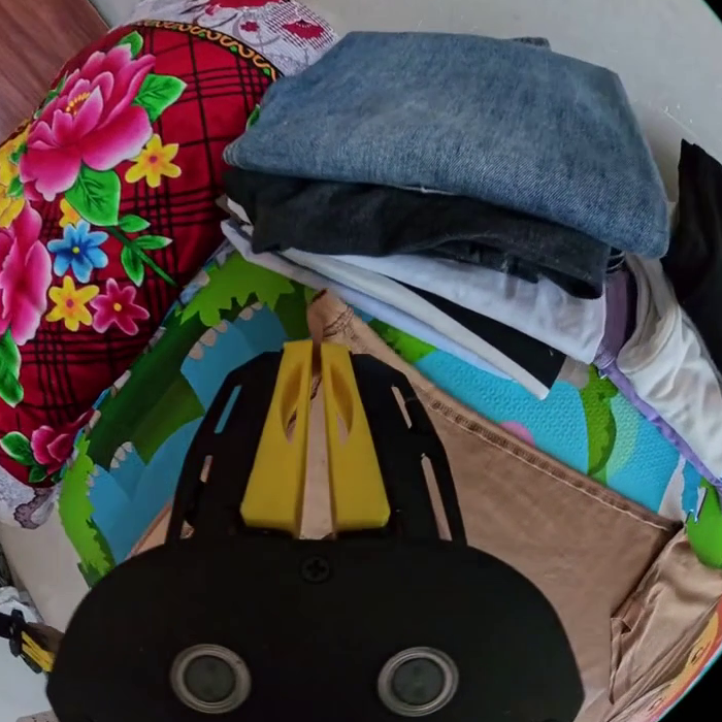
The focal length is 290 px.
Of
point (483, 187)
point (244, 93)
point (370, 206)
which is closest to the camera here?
point (483, 187)

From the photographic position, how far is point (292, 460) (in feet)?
0.233

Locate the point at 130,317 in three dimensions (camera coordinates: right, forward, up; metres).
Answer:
(-0.298, 0.300, 0.055)

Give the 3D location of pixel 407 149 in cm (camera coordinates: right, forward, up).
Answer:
(3.9, 17.5, 14.9)

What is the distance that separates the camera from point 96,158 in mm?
225

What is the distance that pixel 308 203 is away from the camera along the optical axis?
0.706 feet

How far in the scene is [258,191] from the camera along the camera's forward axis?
8.90 inches

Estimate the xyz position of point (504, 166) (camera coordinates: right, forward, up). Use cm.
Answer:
(10.0, 15.6, 12.5)

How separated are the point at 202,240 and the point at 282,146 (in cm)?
19.7

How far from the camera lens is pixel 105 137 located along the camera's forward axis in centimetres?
22.1

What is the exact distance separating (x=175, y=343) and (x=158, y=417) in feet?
0.334

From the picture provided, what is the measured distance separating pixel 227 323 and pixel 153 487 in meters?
0.236

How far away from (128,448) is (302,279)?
0.328 m

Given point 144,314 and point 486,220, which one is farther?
point 144,314

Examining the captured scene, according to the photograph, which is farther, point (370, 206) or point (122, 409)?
point (122, 409)

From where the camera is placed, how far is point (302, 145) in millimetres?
199

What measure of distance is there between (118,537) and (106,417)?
178 millimetres

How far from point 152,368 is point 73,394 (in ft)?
0.404

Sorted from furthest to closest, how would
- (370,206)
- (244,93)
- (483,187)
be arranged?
(244,93), (370,206), (483,187)

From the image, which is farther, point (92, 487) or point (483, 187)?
point (92, 487)

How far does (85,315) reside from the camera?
0.260 meters

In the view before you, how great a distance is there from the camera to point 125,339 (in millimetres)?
304

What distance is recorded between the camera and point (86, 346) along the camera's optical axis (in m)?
0.268
